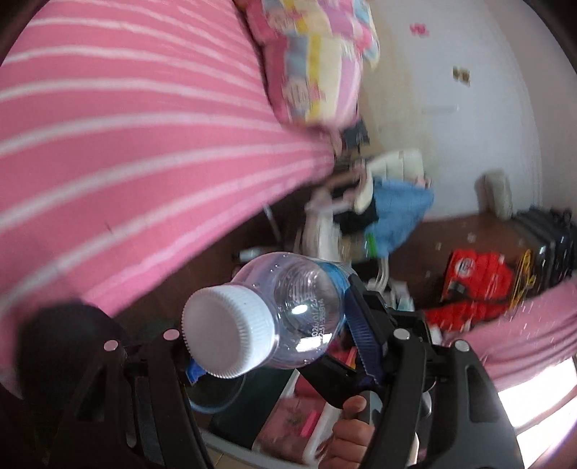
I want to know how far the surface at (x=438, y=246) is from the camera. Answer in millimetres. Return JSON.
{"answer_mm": 1234}
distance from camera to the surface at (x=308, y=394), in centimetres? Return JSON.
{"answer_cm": 71.5}
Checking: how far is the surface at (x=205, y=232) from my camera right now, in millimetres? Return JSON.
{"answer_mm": 367}
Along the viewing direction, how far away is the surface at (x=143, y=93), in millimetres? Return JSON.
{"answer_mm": 208}
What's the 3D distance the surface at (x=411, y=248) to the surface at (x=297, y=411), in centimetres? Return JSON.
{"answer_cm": 122.8}
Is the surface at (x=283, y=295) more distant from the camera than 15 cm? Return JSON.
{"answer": false}
